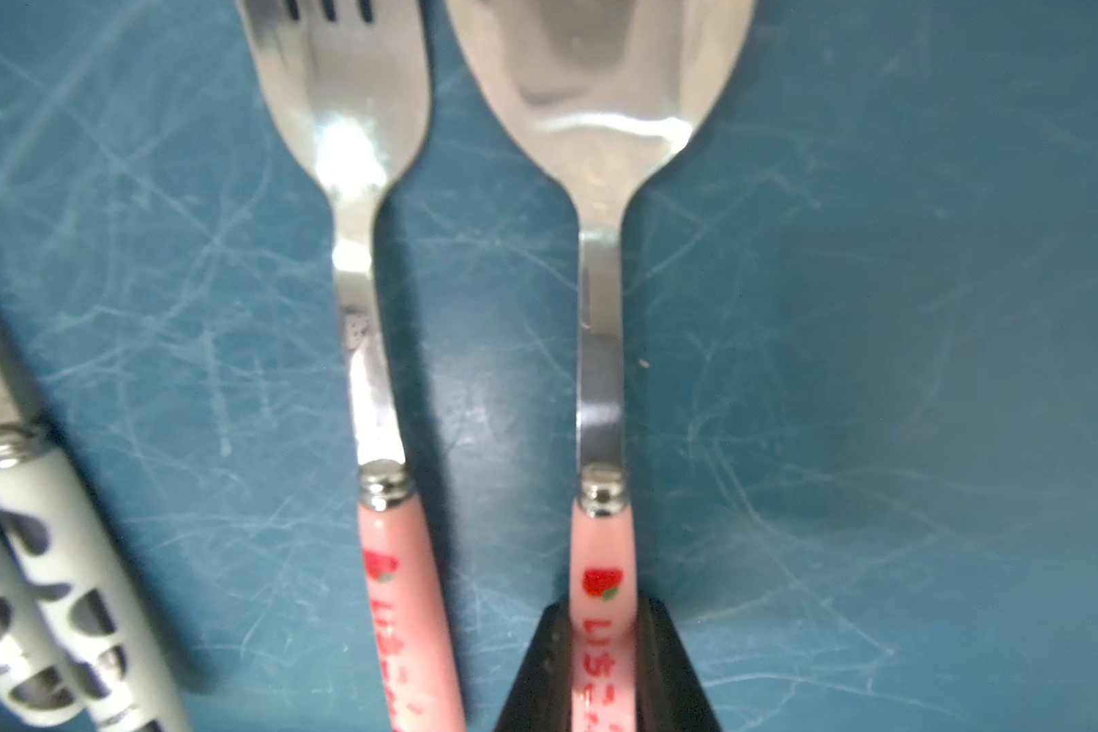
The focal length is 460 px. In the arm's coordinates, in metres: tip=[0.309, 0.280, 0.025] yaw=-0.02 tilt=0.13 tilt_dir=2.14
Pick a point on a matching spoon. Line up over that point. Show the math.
Matching spoon: at (598, 524)
Where the gripper would land: (601, 629)
Error right in the image: about -0.001 m
Error up in the image: about 0.029 m
Image right, in the arm's axes = (cos(yaw), sin(yaw)) = (cos(-0.02), sin(-0.02)) = (1.000, -0.020)
Image up, in the arm's axes = (-sin(yaw), cos(yaw)) = (0.020, 1.000)
Move = error right * image right + error up * image up = -0.001 * (1.000, -0.020) + 0.029 * (0.020, 1.000) = (0.000, 0.029) m
Goal = tip + move = (0.309, 0.280) + (0.000, 0.029) = (0.309, 0.309) m
Distance to move = sqrt(0.000^2 + 0.029^2) = 0.029 m
Lined up already (within 0.02 m)? 0.029 >= 0.02, so no
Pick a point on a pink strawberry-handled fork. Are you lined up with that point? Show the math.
Pink strawberry-handled fork: at (376, 391)
Where the gripper would land: (601, 629)
Error right in the image: about -0.039 m
Error up in the image: about 0.049 m
Image right, in the arm's axes = (cos(yaw), sin(yaw)) = (cos(-0.02), sin(-0.02)) = (1.000, -0.020)
Image up, in the arm's axes = (-sin(yaw), cos(yaw)) = (0.020, 1.000)
Move = error right * image right + error up * image up = -0.039 * (1.000, -0.020) + 0.049 * (0.020, 1.000) = (-0.038, 0.050) m
Goal = tip + move = (0.309, 0.280) + (-0.038, 0.050) = (0.271, 0.330) m
Distance to move = sqrt((-0.038)^2 + 0.050^2) = 0.063 m
Lined up (within 0.02 m)? 0.063 >= 0.02, so no
